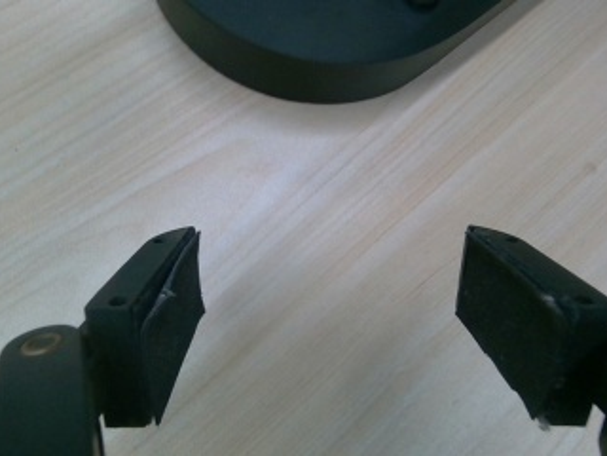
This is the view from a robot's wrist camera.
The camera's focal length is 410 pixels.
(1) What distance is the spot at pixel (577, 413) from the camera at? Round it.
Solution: 7 cm.
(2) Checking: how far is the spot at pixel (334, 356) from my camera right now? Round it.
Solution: 16 cm.
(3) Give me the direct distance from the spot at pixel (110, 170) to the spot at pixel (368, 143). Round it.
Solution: 10 cm.
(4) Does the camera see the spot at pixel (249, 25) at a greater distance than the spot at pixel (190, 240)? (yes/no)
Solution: Yes.
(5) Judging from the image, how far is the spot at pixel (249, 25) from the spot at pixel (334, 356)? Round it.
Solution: 14 cm.
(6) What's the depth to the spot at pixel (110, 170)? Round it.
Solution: 16 cm.
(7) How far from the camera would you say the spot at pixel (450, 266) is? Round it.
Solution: 17 cm.
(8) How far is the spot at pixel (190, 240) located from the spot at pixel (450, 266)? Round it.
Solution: 12 cm.
